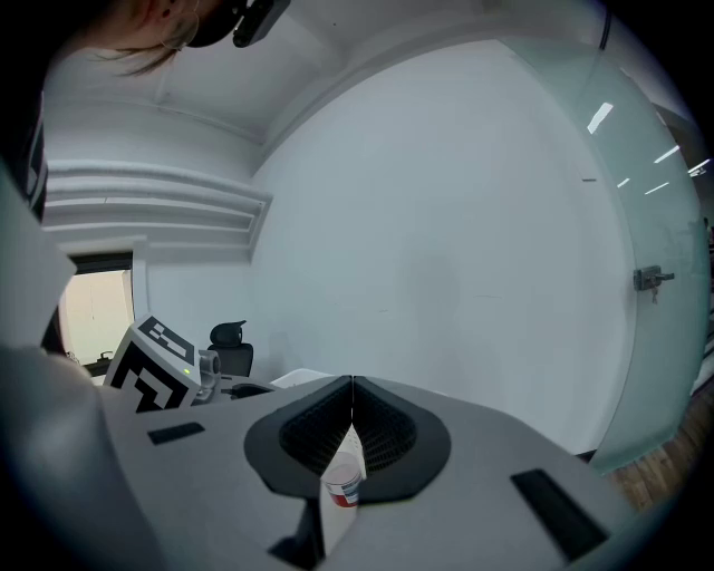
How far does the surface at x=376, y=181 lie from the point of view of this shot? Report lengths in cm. 75.0 centimetres
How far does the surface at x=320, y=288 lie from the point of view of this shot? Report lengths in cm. 99.0 centimetres
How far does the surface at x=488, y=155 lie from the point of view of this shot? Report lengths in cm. 47.9 centimetres
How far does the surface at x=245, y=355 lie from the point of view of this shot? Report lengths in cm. 83.1 centimetres
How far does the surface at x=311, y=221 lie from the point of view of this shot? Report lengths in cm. 99.1 centimetres
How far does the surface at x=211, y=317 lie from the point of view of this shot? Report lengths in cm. 114.3 centimetres
